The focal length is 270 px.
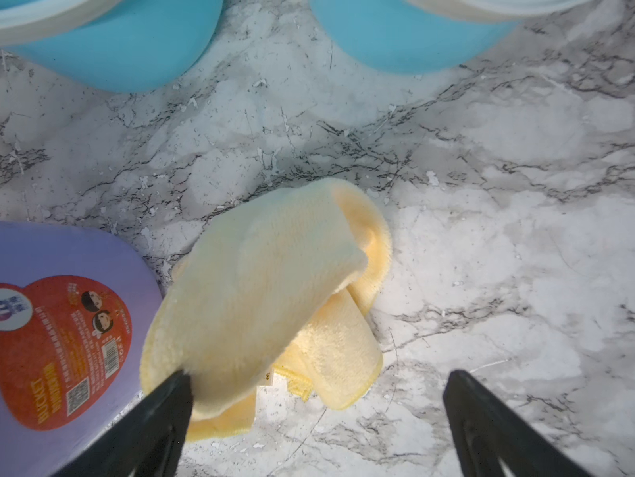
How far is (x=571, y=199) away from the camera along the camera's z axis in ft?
0.655

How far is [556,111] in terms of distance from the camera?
197 mm

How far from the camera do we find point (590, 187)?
0.198 m

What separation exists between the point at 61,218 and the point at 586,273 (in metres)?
0.438

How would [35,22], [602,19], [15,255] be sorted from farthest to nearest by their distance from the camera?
[602,19]
[15,255]
[35,22]

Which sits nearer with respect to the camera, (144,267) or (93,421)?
(93,421)

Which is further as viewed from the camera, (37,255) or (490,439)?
(37,255)

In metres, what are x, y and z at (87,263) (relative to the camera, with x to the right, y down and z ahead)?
(-0.155, 0.015, 0.175)

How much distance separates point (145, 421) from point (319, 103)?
20.9cm

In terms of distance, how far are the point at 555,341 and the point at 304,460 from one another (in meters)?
0.219

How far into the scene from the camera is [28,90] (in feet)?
0.773

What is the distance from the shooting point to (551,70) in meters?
0.196

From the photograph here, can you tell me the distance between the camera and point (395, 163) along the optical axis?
0.688ft

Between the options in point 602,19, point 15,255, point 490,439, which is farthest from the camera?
point 602,19

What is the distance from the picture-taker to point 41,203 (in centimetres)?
24.1

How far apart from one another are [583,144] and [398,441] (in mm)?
253

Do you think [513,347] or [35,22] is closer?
[35,22]

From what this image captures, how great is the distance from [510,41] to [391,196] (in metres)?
0.134

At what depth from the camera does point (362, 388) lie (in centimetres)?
17.0

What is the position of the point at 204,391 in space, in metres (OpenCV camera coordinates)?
(-0.039, 0.048, 0.090)

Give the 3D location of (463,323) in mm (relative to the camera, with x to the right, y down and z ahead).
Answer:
(114, 62, 212)

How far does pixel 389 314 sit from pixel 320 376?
0.078 m

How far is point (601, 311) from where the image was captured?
0.202m
